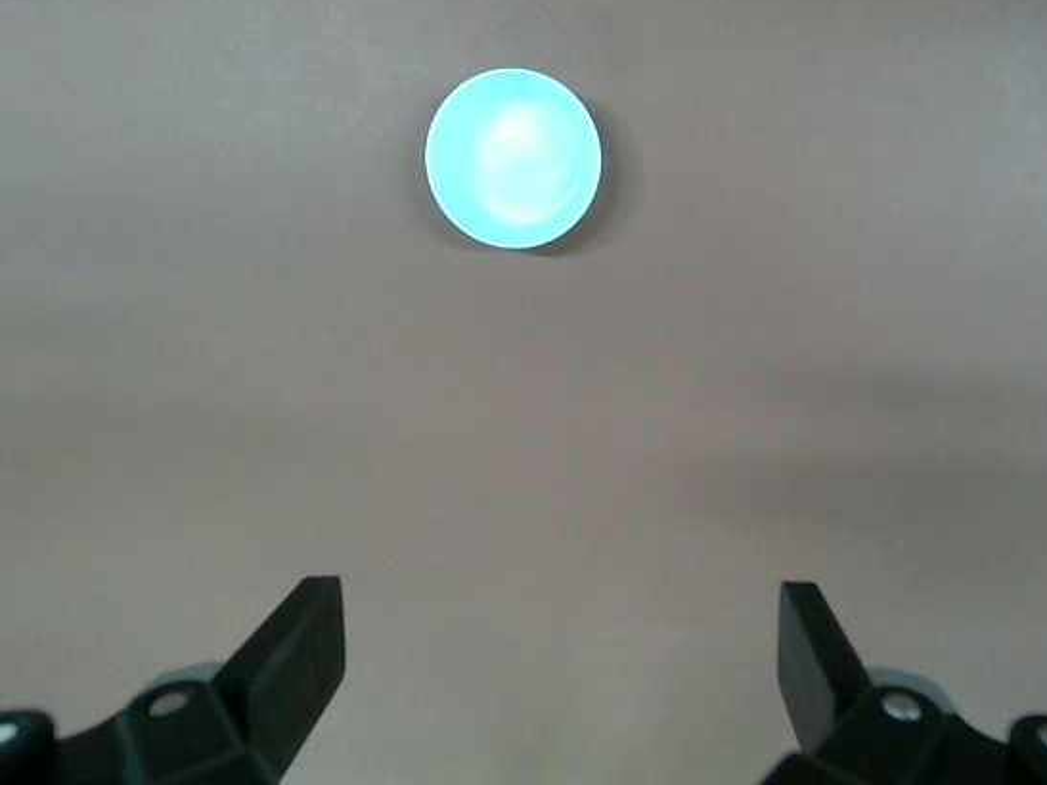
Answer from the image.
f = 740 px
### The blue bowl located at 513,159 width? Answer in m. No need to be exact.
The blue bowl located at 513,159: about 0.12 m.

